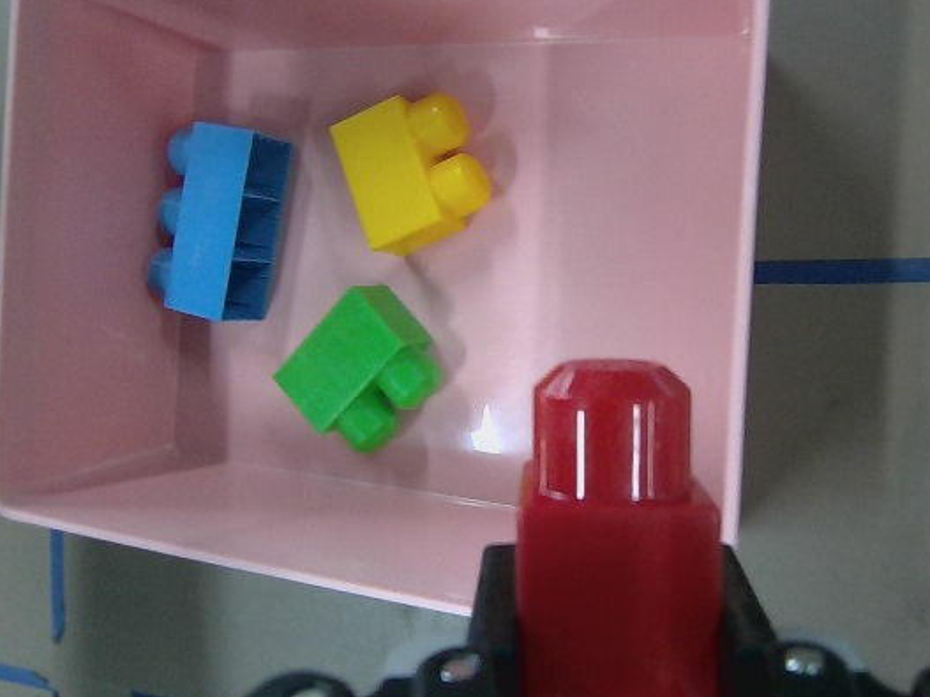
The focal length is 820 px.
<question>For my lab report, what is the width of the blue block @ (223, 217), in centimeters?</question>
<answer>6.2 centimeters</answer>
<question>Estimate how far from the lens the green block @ (360, 367) is. Measure in centimeters.</question>
<answer>37.8 centimeters</answer>
<question>What width must the gripper clear to close on the green block @ (360, 367), in centimeters?</question>
<answer>6.9 centimeters</answer>
<question>Please compute the straight-line distance between the pink box @ (597, 41) and the green block @ (360, 367). Measure in centimeters.</question>
<answer>18.7 centimeters</answer>
<question>What is the real-world size of the blue block @ (223, 217) at its longest, in centimeters?</question>
<answer>9.5 centimeters</answer>
